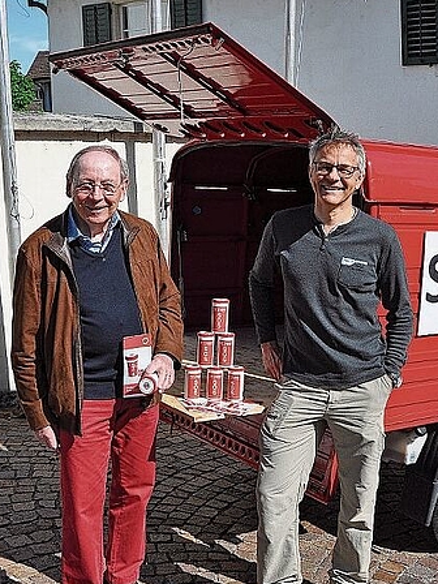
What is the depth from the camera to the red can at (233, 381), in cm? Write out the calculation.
Edges: (236, 365), (234, 402)
Physical span across the view ≈ 19.4 cm
Span in pixels = √((236 - 234)² + (402 - 365)²) = 37 px
Focal length ≈ 920 px
Depth = focal length × physical span / span in pixels = 920 × 19.4 / 37 = 482.4 cm
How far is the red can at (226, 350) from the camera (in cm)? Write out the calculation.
Edges: (225, 332), (224, 367)
Physical span across the view ≈ 19.7 cm
Span in pixels = √((225 - 224)² + (367 - 332)²) = 35 px
Depth = focal length × physical span / span in pixels = 920 × 19.7 / 35 = 517.8 cm
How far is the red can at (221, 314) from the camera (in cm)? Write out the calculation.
Edges: (220, 298), (219, 333)
Physical span across the view ≈ 20.7 cm
Span in pixels = √((220 - 219)² + (333 - 298)²) = 35 px
Depth = focal length × physical span / span in pixels = 920 × 20.7 / 35 = 544.1 cm
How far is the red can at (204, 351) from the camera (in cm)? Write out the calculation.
Edges: (206, 331), (204, 367)
Physical span across the view ≈ 20.4 cm
Span in pixels = √((206 - 204)² + (367 - 331)²) = 36 px
Depth = focal length × physical span / span in pixels = 920 × 20.4 / 36 = 521.3 cm
